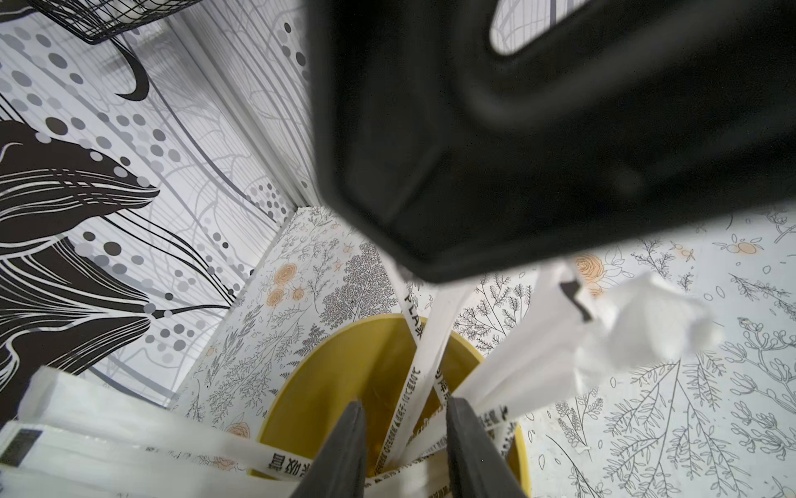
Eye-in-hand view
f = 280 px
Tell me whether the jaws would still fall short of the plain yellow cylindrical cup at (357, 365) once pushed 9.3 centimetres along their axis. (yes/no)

no

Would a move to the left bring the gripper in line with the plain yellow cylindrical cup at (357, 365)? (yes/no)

yes

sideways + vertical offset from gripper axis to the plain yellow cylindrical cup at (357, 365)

left: 2.5 centimetres and down: 3.8 centimetres

